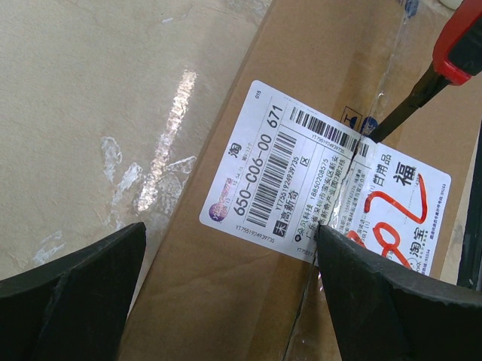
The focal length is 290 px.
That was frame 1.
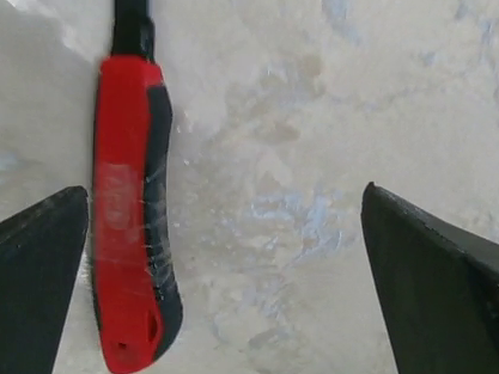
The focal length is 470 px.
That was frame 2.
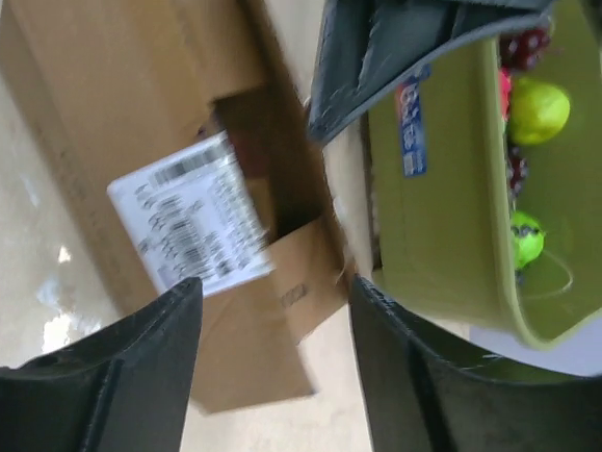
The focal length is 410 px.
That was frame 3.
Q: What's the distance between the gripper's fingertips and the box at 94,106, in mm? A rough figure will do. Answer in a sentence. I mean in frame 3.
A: From the fingertips, the distance to the box at 94,106 comes to 127 millimeters.
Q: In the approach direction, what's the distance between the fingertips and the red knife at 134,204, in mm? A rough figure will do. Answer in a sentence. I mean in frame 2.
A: Counting only the direction the gripper points, the red knife at 134,204 is ahead of the jaw tips by 29 millimeters.
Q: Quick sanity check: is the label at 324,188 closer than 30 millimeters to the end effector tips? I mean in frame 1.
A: no
